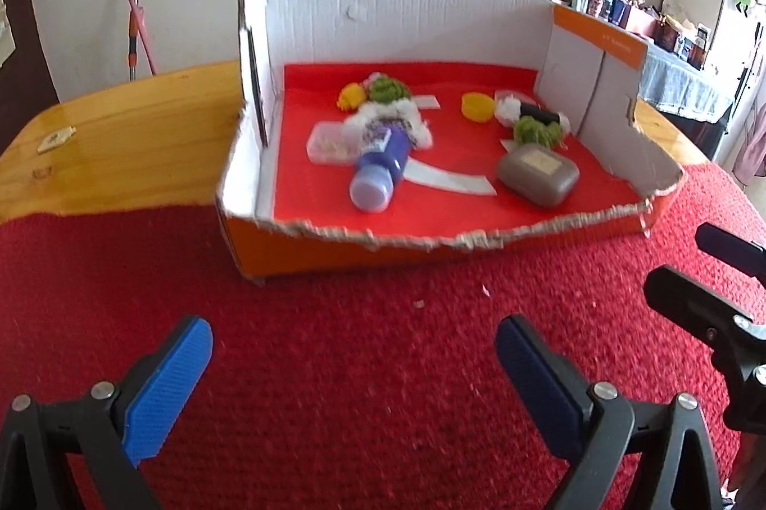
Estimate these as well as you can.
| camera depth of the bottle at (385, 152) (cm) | 18.2 |
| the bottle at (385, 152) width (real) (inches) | 1.0 |
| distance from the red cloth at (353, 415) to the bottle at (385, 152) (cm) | 13.0 |
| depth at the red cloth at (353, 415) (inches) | 4.6 |
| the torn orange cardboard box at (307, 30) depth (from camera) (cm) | 26.0 |
